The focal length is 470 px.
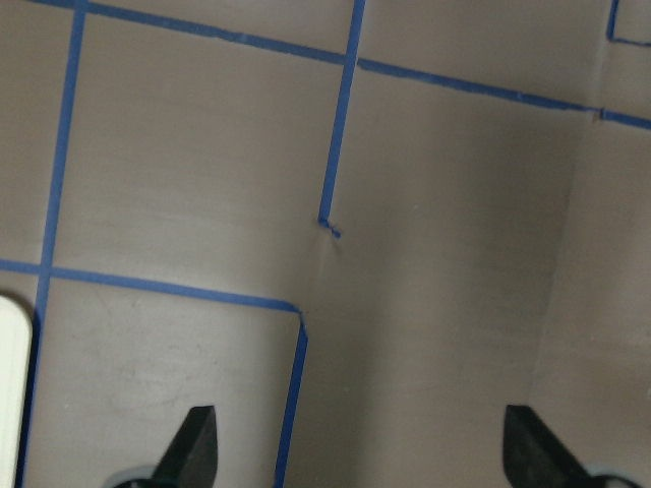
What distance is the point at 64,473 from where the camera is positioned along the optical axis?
0.443 m

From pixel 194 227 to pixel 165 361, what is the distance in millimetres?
130

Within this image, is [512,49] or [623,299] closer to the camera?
[512,49]

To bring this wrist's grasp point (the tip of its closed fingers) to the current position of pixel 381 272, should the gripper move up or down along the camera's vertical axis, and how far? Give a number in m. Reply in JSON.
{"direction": "up", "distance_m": 0.031}

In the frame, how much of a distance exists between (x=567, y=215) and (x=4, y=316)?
54.0 centimetres

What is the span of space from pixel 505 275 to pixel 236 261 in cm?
26.3

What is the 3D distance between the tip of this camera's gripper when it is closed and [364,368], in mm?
310

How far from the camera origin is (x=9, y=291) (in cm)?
42.5

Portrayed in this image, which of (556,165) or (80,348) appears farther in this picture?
(556,165)

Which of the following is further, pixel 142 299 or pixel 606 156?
pixel 606 156

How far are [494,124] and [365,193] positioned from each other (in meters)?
0.143

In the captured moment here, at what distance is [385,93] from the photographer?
444mm

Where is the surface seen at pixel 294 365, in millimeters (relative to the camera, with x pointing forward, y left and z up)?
(456, 32, -115)

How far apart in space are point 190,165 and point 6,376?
10.07 inches

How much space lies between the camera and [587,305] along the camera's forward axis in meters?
0.480

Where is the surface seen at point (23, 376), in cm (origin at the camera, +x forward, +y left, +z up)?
(42.8, 27.7, -11.9)

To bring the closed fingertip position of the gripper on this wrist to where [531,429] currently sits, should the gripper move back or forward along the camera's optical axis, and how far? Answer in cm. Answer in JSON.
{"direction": "back", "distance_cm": 3.2}

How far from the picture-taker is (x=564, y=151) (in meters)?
0.465

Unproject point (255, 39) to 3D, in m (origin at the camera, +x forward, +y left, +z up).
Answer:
(0.429, 0.066, 0.188)

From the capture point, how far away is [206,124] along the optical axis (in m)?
0.431

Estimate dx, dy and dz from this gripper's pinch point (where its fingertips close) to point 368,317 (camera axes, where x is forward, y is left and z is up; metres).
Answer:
(0.299, -0.027, -0.012)

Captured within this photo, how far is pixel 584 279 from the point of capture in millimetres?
477

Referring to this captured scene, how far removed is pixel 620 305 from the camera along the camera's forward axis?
1.587 feet

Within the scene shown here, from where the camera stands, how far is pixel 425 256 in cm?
46.0

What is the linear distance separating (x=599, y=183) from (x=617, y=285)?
106 millimetres
